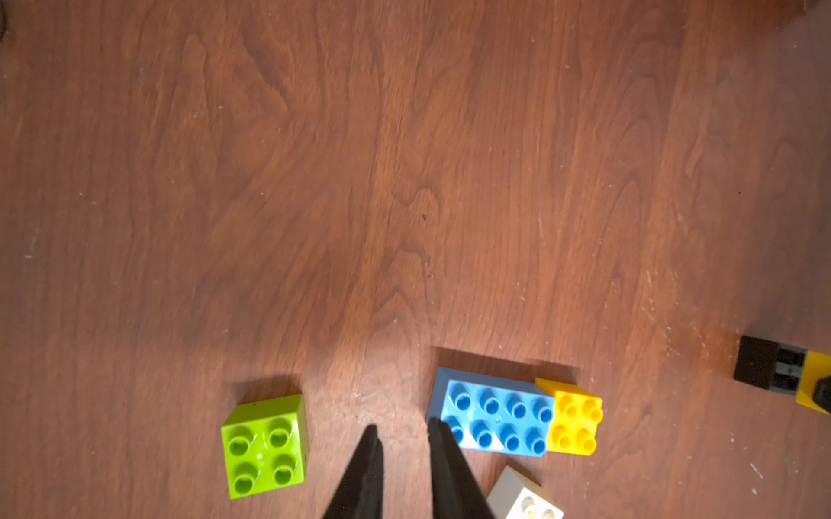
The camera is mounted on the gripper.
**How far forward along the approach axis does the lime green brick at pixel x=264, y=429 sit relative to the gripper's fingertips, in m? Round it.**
0.02 meters.

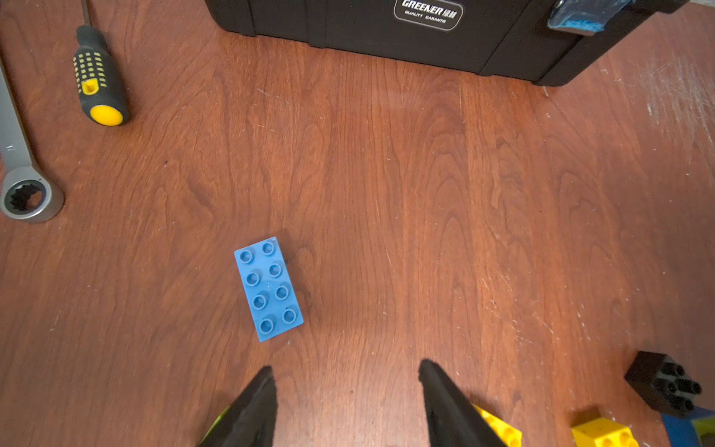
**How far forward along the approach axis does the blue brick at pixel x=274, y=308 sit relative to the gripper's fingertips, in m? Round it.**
0.07 meters.

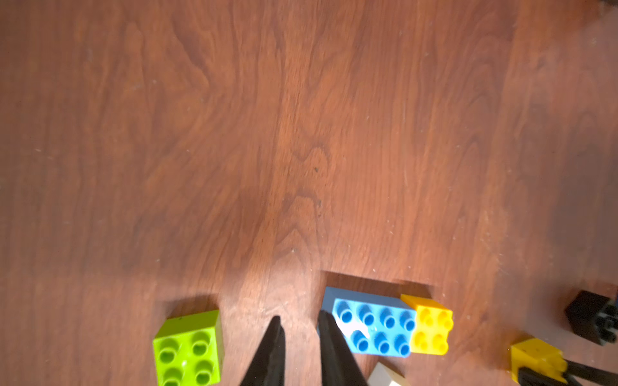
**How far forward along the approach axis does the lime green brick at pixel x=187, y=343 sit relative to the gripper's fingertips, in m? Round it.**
0.01 meters.

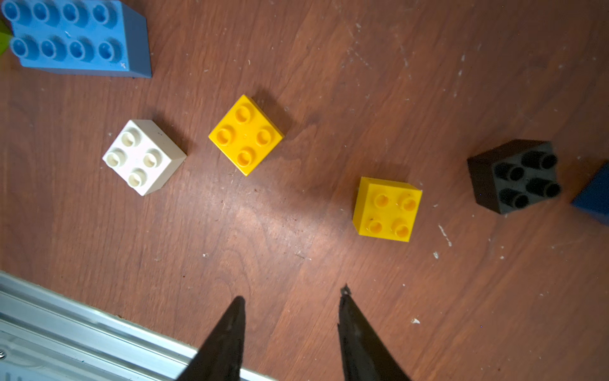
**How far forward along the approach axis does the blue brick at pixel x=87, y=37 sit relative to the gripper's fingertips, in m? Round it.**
0.07 meters.

